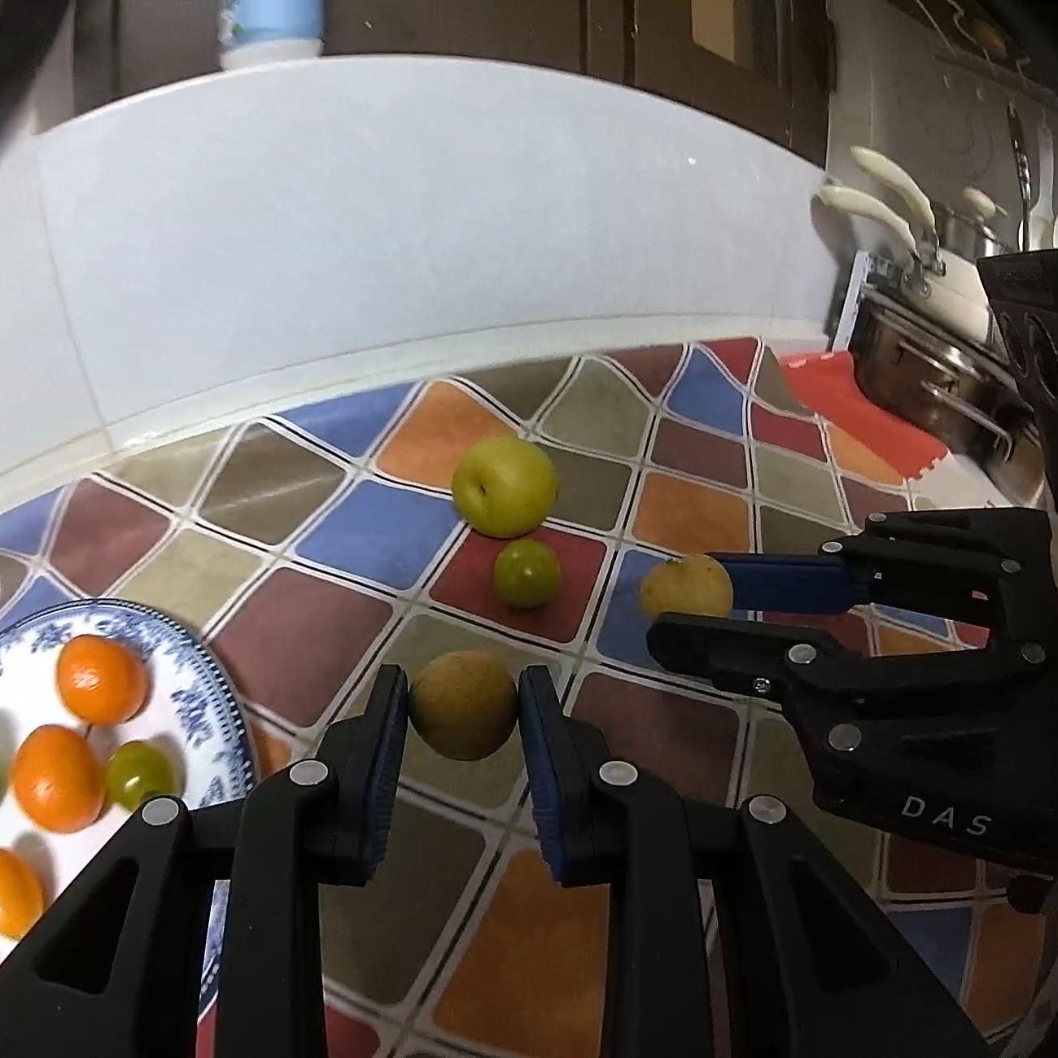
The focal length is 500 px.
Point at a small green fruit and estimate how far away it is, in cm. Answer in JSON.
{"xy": [527, 574], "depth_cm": 20.5}
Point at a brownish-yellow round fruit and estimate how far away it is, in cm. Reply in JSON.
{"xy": [463, 704], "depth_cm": 10.5}
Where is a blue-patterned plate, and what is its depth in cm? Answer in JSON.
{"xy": [207, 692], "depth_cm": 17.0}
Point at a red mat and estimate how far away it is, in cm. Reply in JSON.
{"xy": [851, 406], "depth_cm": 38.5}
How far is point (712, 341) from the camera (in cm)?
35.8
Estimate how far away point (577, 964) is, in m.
0.111
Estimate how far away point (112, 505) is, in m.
0.236
